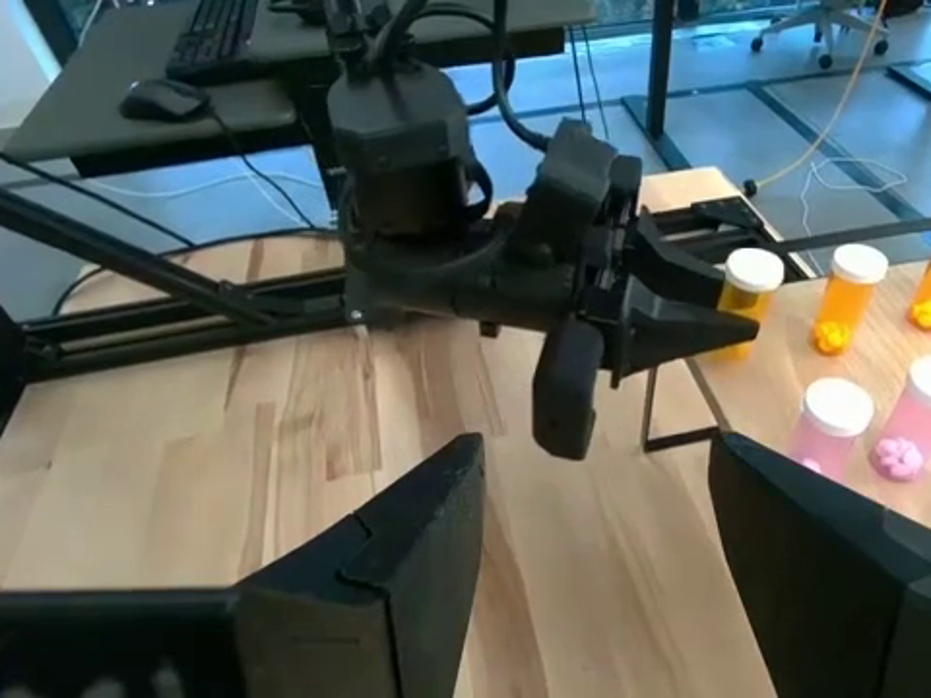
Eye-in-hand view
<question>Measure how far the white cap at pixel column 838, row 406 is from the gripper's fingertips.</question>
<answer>about 18.5cm</answer>
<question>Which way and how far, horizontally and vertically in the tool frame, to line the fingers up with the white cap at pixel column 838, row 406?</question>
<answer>right: 10.9cm, then down: 5.8cm</answer>
